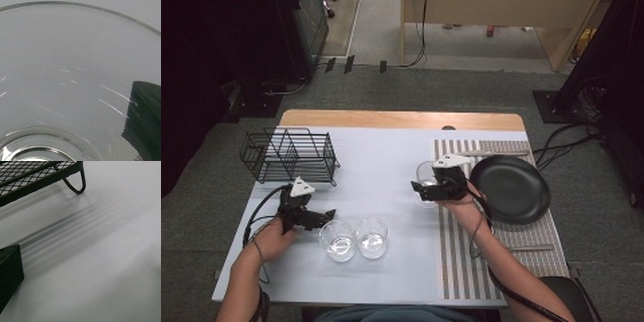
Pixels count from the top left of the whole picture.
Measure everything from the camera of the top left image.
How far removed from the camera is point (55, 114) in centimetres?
14.3

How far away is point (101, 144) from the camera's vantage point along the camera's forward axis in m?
0.129

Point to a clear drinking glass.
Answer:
(50, 131)

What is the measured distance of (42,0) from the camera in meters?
0.241

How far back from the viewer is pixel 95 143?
129mm

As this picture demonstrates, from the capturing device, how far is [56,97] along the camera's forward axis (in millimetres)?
150

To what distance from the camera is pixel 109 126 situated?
136 mm

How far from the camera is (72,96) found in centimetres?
15.1

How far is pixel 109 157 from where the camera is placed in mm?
123
